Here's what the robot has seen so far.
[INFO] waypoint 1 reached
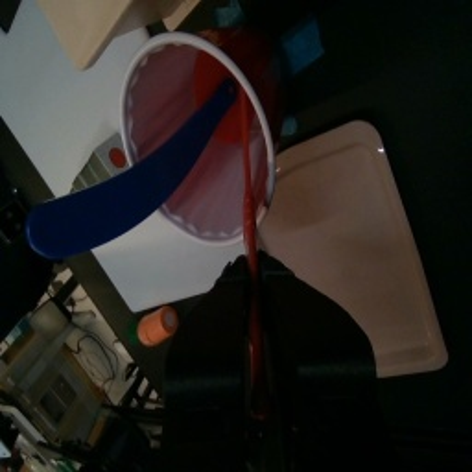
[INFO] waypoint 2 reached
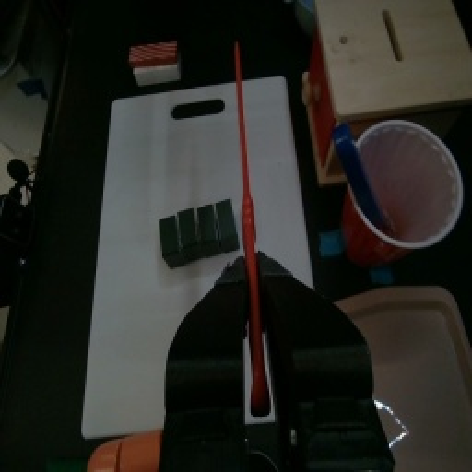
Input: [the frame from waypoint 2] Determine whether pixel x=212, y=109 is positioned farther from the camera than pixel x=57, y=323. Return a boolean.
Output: true
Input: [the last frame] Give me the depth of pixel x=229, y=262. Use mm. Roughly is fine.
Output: about 357 mm
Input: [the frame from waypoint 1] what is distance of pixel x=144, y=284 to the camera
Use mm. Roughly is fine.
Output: about 457 mm
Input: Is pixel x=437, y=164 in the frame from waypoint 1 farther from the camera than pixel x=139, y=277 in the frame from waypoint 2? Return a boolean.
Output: false
